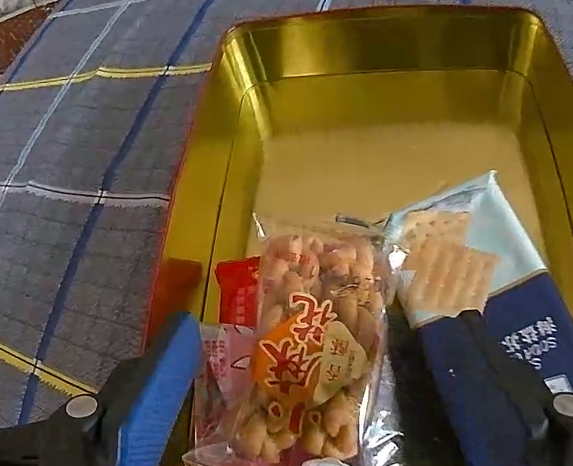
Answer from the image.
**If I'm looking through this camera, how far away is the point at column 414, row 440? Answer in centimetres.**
13.0 centimetres

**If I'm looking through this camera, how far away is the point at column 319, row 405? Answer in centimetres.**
11.7 centimetres

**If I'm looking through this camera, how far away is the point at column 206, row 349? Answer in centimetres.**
14.8 centimetres

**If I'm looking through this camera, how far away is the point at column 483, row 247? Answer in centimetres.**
14.8 centimetres

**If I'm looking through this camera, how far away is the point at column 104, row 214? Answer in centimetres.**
24.8 centimetres

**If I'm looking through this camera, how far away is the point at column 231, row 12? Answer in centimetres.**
31.7 centimetres

